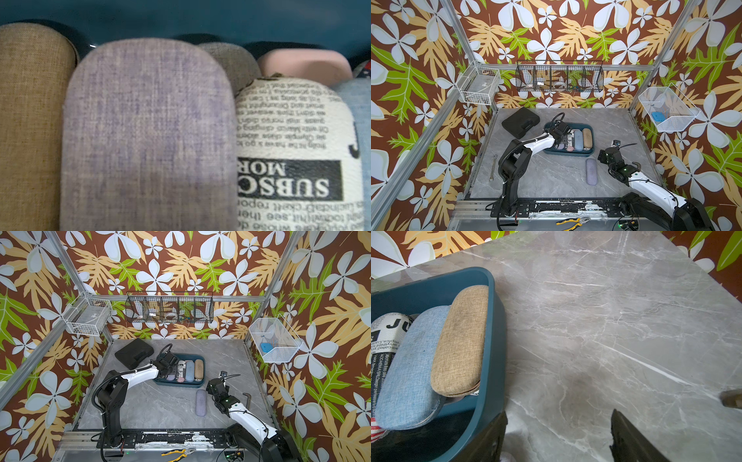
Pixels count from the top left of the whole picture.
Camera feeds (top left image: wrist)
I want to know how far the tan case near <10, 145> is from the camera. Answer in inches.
about 4.0 inches
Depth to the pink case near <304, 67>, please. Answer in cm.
about 16.6 centimeters
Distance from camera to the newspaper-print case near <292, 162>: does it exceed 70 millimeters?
yes
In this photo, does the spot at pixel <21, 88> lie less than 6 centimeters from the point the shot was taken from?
no
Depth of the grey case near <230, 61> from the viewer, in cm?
about 14.5 centimeters
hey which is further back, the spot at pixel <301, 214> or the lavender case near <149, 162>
the spot at pixel <301, 214>
